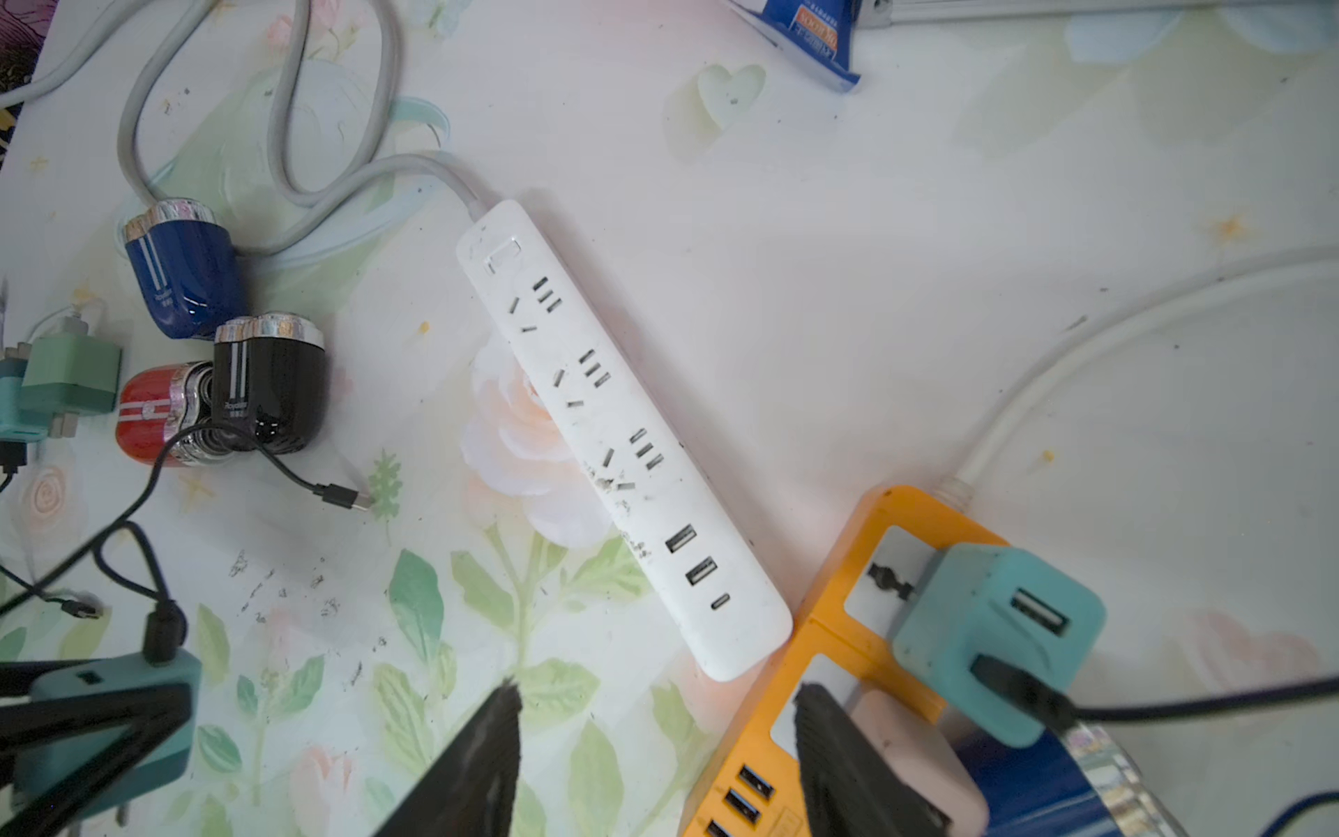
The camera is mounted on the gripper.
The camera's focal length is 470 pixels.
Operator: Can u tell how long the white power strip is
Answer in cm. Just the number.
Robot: 22.4
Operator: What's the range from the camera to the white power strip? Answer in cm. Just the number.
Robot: 18.5
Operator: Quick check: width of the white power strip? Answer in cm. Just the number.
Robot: 4.0
